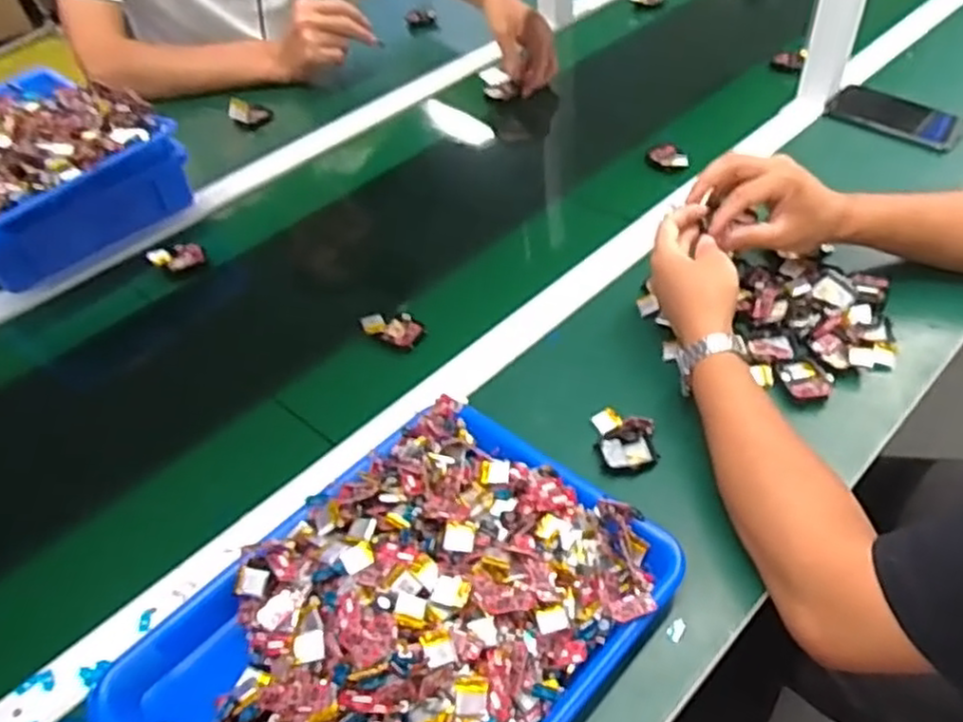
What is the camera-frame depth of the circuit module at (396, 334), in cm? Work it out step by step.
Edges: (361, 317), (417, 345)
Physical span parallel to the image plane ≈ 6.0 cm
Span in pixels = √((417 - 361)² + (345 - 317)²) = 63 px
Focal length ≈ 720 px
Depth = focal length × physical span / span in pixels = 720 × 6.0 / 63 = 68.6 cm
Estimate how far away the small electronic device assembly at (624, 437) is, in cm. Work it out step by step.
Edges: (614, 409), (614, 474)
Physical span parallel to the image plane ≈ 5.4 cm
Span in pixels = 474 - 409 = 65 px
Depth = focal length × physical span / span in pixels = 720 × 5.4 / 65 = 59.8 cm
